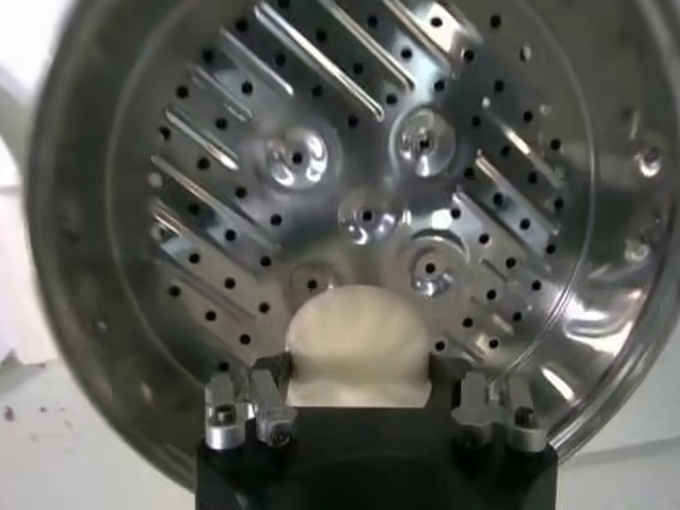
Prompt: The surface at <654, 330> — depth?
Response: Roughly 22.5 centimetres

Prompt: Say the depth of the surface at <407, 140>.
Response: Roughly 25.1 centimetres

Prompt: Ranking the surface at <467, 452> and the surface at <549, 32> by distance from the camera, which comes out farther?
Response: The surface at <549, 32>

